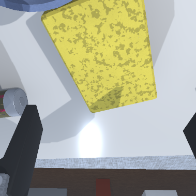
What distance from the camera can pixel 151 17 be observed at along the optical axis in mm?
157

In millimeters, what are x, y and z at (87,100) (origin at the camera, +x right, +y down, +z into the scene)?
(-12, 3, 179)

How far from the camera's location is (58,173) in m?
2.178

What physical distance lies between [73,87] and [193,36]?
5.37 inches

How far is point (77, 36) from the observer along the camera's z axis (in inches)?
5.17

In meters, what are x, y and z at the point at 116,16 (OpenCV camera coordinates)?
(0.012, -0.057, 0.122)

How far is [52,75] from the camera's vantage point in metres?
0.199

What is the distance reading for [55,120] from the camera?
25.5cm

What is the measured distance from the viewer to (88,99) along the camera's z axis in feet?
0.583

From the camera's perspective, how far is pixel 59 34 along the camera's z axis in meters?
0.130

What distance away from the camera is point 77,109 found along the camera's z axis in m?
0.239

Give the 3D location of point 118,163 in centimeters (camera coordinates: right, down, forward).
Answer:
(4.0, 13.2, 35.1)

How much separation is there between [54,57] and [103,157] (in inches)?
8.90

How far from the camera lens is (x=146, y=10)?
0.501ft

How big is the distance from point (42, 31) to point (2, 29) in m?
0.038
